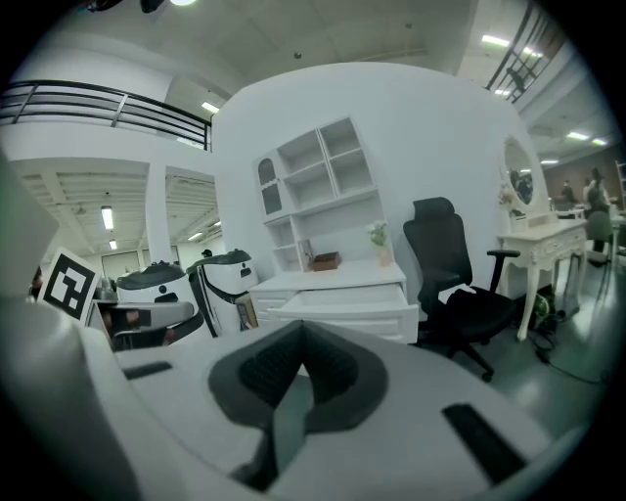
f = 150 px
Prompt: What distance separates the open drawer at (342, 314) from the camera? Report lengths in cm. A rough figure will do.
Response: approximately 47cm

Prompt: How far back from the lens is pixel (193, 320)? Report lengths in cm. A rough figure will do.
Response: approximately 82cm

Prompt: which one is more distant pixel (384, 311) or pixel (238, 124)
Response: pixel (238, 124)

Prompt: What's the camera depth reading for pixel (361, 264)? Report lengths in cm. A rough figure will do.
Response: approximately 102cm

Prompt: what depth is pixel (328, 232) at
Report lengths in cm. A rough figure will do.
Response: approximately 130cm

